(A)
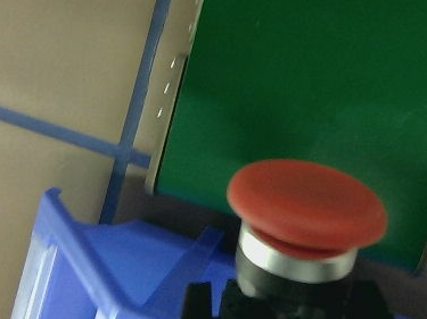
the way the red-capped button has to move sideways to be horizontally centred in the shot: left.
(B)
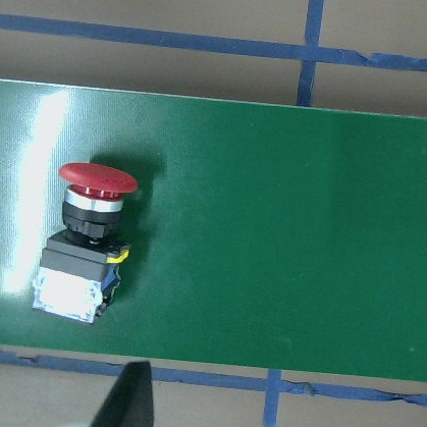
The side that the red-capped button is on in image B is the left.
